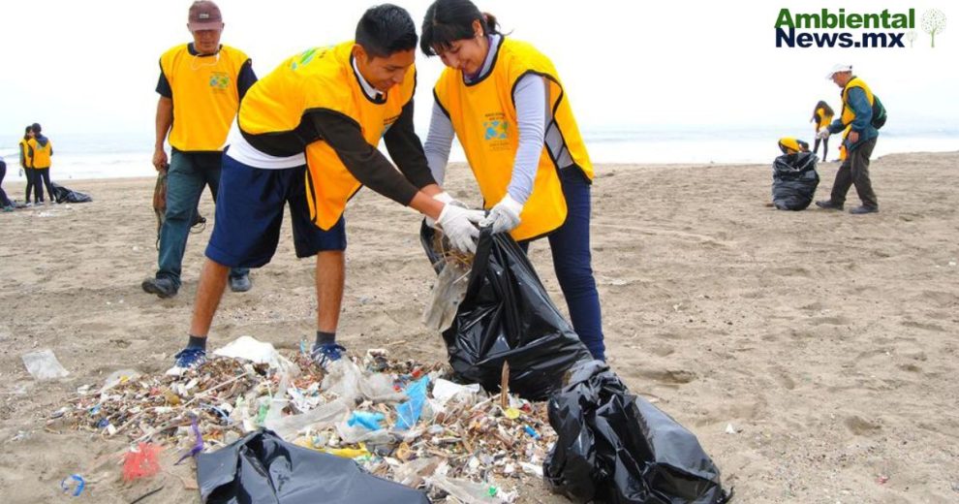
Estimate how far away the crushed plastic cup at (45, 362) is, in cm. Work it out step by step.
Edge pixels: (27, 371), (69, 371)
Physical span ≈ 19.0 cm
Span in pixels = 69 - 27 = 42 px
Focal length ≈ 790 px
Distance = focal length · physical span / span in pixels = 790 · 19.0 / 42 = 357.4 cm
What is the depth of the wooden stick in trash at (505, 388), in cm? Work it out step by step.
Edge pixels: (505, 361), (504, 409)
Physical span ≈ 17.4 cm
Span in pixels = √((505 - 504)² + (409 - 361)²) = 48 px
Distance = focal length · physical span / span in pixels = 790 · 17.4 / 48 = 286.4 cm
